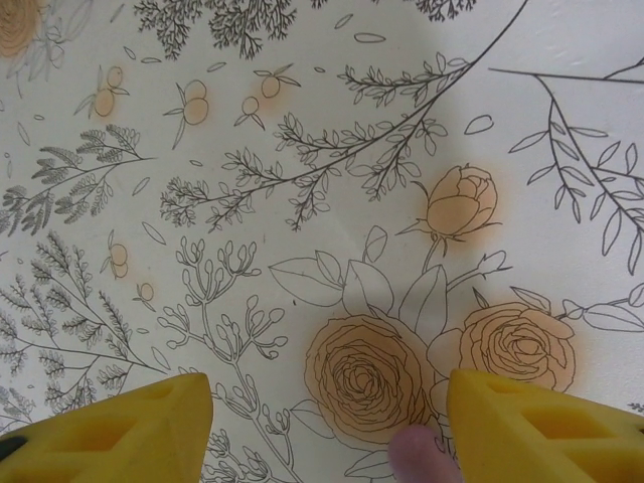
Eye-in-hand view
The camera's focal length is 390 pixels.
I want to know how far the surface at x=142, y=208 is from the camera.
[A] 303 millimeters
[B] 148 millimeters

B

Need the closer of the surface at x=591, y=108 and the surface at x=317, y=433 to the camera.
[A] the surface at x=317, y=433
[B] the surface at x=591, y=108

B

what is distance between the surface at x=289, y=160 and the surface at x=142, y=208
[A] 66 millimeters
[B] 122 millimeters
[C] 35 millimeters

A

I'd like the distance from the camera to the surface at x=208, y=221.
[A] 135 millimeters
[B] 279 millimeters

A

